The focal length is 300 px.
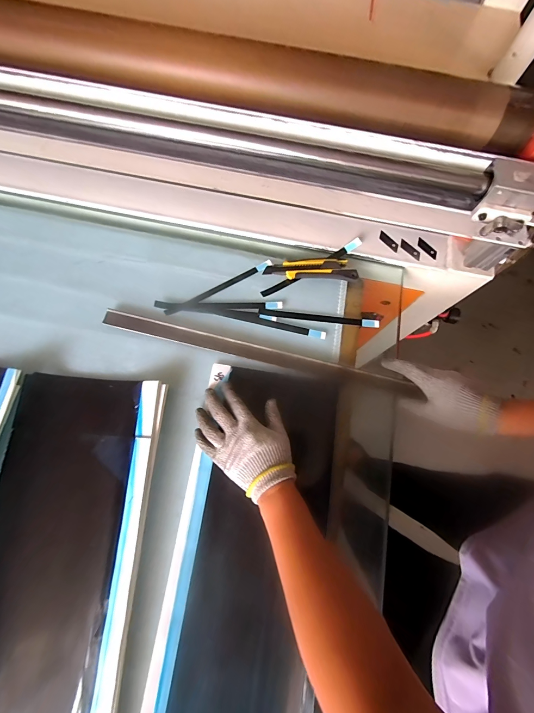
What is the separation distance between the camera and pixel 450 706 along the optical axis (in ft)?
1.111

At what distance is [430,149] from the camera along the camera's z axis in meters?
0.385

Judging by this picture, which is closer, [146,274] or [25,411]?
[25,411]

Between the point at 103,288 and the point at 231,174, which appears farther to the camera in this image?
the point at 103,288

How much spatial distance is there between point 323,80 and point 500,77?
416mm

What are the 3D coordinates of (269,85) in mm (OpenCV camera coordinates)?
(3, -355, 397)

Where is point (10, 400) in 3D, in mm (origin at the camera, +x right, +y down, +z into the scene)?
(-373, 64, 441)

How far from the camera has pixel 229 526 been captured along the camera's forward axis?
0.408m

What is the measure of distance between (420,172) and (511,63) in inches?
14.58

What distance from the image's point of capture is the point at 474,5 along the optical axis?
0.604m

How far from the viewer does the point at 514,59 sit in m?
0.513

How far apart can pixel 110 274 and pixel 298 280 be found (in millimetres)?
321

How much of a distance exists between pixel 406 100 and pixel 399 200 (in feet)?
0.381

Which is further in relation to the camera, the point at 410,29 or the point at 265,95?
the point at 410,29

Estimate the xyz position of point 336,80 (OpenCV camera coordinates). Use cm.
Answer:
(8.8, -34.9, 38.4)

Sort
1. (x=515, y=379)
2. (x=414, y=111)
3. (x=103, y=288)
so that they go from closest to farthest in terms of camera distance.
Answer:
(x=414, y=111), (x=103, y=288), (x=515, y=379)

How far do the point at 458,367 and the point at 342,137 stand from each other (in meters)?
1.301

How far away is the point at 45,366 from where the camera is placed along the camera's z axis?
47.1 centimetres

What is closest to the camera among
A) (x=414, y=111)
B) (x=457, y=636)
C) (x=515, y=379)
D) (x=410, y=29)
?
(x=457, y=636)

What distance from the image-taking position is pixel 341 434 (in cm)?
46.7

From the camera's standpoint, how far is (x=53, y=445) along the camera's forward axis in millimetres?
427

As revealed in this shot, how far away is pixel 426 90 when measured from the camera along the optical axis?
38.2cm

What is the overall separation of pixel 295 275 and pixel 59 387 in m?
0.406
